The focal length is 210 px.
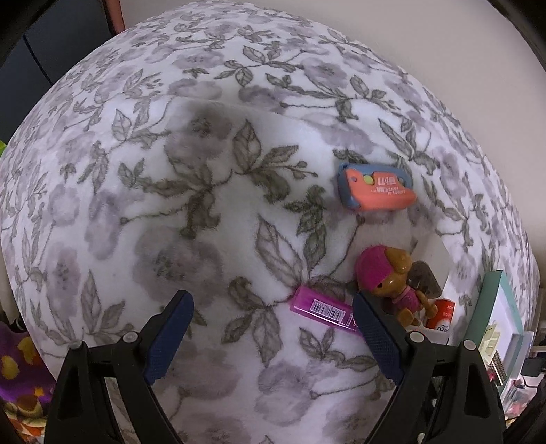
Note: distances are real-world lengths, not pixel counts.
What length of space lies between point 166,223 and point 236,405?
0.15 meters

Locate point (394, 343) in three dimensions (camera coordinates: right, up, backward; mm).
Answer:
(50, -49, -67)

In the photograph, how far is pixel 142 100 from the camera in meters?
0.18

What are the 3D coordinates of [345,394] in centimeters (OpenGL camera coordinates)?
(6.1, -14.1, -12.6)

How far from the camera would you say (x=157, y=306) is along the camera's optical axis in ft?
0.43

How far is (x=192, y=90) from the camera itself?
193mm

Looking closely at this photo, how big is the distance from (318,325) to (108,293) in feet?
0.55

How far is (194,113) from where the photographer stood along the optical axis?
0.18 meters

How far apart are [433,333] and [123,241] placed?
0.25 metres

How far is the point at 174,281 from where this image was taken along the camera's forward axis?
0.14m

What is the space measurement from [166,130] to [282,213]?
0.446 feet

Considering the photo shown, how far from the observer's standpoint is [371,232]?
16.7cm

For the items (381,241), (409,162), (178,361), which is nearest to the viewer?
(178,361)

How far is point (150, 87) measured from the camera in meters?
0.19

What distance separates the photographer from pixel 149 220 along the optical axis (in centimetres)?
14.9

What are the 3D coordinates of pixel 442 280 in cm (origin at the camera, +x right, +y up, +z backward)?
(14.0, -4.6, -13.1)

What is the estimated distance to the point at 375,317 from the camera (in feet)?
0.28

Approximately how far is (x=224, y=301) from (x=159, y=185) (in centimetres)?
10.7

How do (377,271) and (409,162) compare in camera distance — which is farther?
(409,162)

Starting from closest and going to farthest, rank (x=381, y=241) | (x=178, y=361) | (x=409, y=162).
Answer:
(x=178, y=361) < (x=381, y=241) < (x=409, y=162)

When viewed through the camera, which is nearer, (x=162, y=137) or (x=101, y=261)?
(x=101, y=261)

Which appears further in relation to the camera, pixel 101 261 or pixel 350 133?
pixel 350 133

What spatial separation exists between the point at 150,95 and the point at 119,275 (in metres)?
0.20
